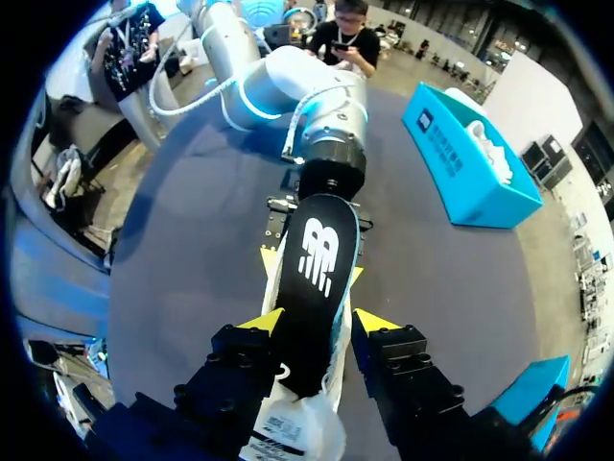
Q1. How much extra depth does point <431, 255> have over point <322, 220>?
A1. about 0.15 meters

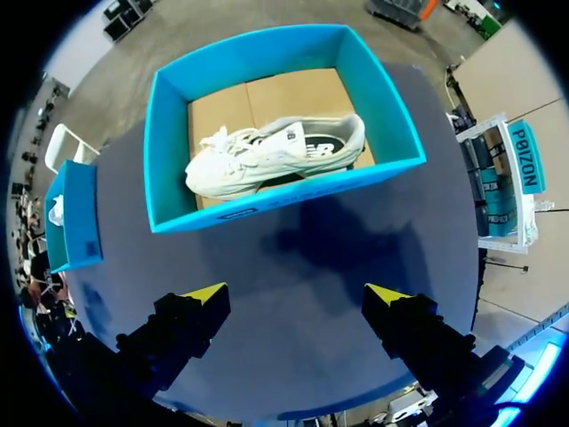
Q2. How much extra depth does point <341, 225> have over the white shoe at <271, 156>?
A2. about 0.12 meters

